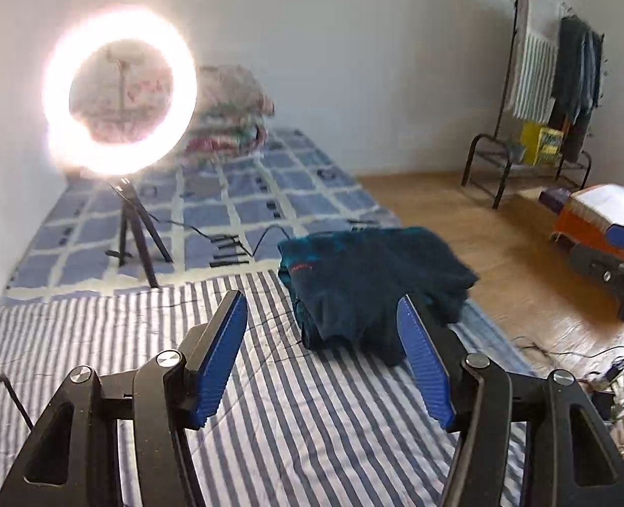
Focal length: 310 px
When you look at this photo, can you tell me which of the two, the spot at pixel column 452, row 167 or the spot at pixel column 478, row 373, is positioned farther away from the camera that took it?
The spot at pixel column 452, row 167
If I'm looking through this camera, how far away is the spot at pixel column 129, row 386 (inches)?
2.8 inches
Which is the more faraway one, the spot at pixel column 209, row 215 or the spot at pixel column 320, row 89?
The spot at pixel column 320, row 89
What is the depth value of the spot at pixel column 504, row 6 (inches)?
53.0 inches
